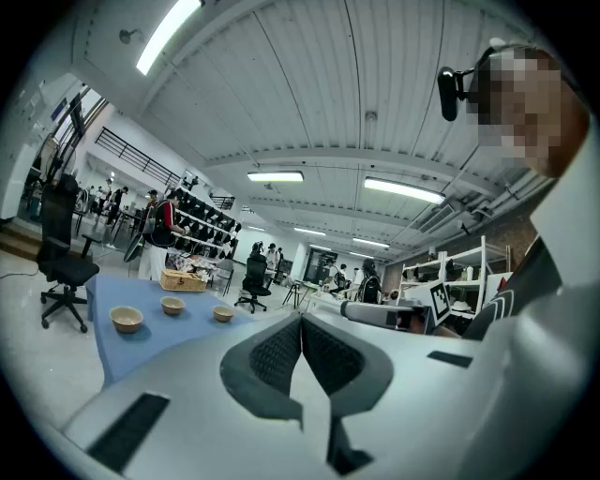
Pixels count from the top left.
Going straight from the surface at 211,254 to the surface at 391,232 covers 5.1 metres.
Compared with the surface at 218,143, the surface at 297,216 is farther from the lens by 2.5 metres.
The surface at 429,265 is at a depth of 2.6 metres.
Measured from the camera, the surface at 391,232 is 3.9 metres away.
